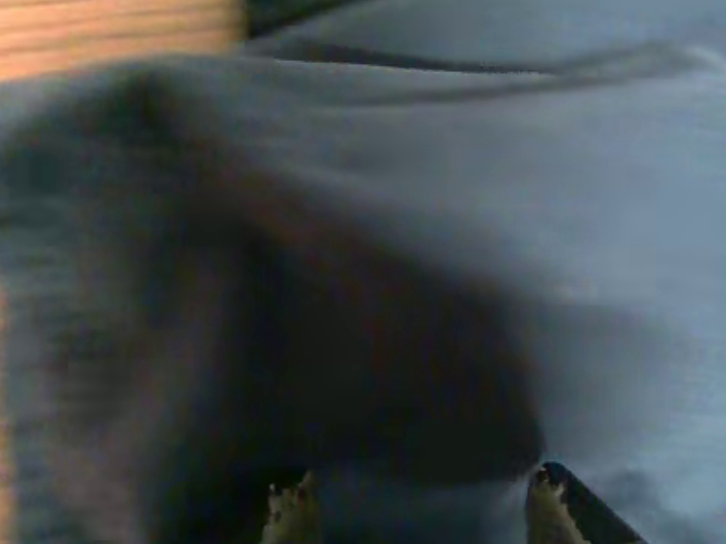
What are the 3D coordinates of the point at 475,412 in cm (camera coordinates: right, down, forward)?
(2.5, 3.1, 13.0)

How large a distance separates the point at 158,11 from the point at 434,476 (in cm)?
12.1

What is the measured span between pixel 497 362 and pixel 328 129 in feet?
0.22

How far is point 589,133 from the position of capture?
14.6cm

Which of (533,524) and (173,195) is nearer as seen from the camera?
(533,524)

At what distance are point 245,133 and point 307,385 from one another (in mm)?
59

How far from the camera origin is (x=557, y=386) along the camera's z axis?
133 mm

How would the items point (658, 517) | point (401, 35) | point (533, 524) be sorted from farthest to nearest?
1. point (401, 35)
2. point (658, 517)
3. point (533, 524)

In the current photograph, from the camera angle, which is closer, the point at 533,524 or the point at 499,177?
the point at 533,524

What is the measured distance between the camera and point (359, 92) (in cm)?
14.5

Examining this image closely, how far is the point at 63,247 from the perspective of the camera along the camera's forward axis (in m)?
0.14

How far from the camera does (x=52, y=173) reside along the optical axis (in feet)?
0.45

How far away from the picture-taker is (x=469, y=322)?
13.5 cm

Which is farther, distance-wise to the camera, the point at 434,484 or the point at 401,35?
the point at 401,35

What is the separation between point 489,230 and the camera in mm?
139

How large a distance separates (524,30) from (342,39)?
0.05 m

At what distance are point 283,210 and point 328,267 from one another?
0.02m

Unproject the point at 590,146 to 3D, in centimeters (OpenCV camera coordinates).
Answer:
(5.7, -3.2, 14.5)

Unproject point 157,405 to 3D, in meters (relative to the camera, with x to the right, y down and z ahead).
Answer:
(-0.042, 0.028, 0.129)

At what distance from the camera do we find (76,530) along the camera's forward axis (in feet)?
0.40

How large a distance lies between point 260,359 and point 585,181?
0.09 m

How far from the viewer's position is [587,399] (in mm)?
132

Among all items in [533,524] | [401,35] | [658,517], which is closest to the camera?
[533,524]
